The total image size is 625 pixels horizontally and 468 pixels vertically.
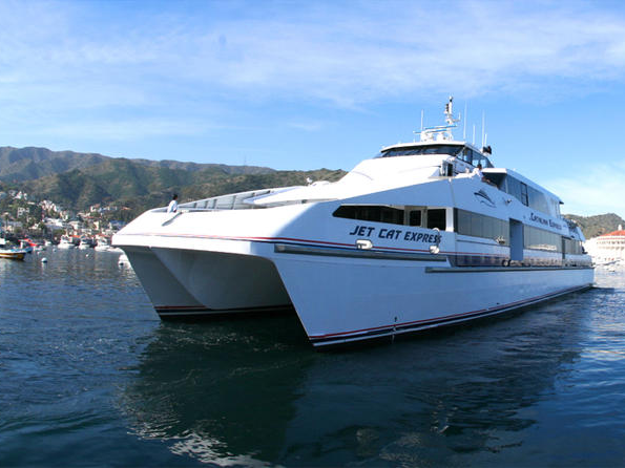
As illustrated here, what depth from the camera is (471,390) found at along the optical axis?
22.4ft

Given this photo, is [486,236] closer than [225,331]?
No

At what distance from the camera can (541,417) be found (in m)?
5.93

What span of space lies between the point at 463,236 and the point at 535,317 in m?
5.07

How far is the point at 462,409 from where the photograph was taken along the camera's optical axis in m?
6.06

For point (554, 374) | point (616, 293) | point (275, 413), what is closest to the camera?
point (275, 413)

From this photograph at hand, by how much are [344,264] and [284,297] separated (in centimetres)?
457

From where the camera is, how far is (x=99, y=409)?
5.63m

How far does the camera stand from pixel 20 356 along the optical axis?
25.9 feet

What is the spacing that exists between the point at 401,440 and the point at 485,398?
80.1 inches

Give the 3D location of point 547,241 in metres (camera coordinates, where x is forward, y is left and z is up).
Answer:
(18.65, -9.34, -0.32)

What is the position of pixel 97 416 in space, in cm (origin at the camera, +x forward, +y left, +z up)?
(544, 254, -215)

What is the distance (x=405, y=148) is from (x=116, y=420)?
1145cm

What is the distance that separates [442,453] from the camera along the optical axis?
4864mm

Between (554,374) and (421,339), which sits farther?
(421,339)

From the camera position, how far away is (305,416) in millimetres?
5671

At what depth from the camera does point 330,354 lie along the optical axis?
8.28 metres

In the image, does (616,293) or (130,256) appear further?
(616,293)

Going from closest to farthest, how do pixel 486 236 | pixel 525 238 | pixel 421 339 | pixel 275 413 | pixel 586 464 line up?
pixel 586 464
pixel 275 413
pixel 421 339
pixel 486 236
pixel 525 238

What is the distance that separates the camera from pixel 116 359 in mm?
7966

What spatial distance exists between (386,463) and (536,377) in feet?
13.9

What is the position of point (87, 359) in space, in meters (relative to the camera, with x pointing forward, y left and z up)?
(7.84, 3.82, -2.13)

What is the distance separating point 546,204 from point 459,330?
10.9 metres
